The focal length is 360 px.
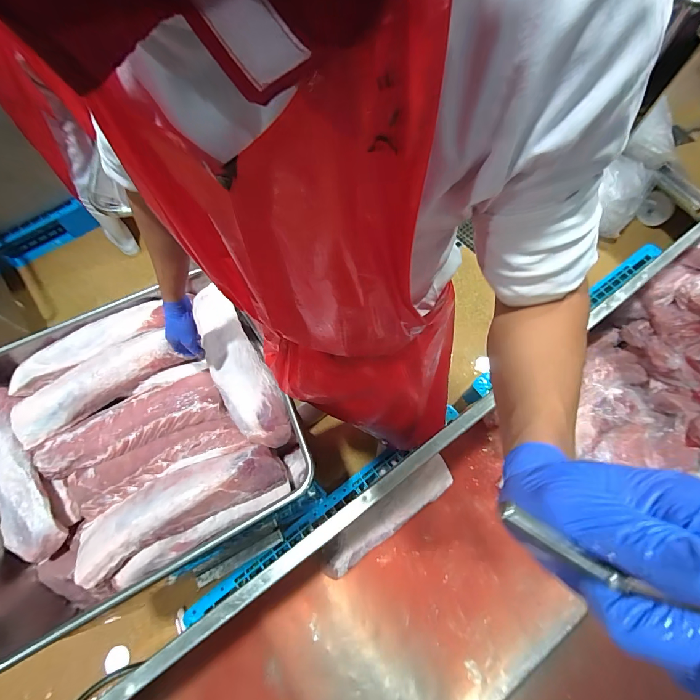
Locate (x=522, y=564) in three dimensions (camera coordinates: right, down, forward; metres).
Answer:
(0.520, 0.646, 1.072)

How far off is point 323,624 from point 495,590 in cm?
50.7

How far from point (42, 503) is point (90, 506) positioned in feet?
0.34

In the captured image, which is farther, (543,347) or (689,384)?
(689,384)

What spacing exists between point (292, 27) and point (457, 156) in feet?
0.40

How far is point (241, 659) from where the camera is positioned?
0.99m

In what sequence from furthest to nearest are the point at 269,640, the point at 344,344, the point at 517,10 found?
the point at 269,640
the point at 344,344
the point at 517,10

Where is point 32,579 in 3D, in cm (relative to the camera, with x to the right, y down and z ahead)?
(-70.4, 51.0, 79.2)

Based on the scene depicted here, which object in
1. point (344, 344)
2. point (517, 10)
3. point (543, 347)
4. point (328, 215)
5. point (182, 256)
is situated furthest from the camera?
point (182, 256)

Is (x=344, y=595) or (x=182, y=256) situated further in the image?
(x=344, y=595)

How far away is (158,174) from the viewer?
0.28 m

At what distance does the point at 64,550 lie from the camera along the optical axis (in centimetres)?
78.4

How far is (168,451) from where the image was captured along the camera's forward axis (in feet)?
2.56

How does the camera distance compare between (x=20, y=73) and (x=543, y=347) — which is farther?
(x=20, y=73)

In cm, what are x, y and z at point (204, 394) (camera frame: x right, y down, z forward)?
(-34.7, 10.6, 84.8)

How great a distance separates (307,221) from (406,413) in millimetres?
506

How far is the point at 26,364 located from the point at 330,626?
3.472ft

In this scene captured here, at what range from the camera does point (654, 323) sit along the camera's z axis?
1049 millimetres

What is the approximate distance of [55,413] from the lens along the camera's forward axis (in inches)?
30.92

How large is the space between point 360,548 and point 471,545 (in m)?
0.34

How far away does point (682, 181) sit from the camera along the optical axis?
4.883 feet

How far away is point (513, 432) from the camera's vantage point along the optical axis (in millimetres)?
252

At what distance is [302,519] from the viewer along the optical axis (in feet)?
3.73
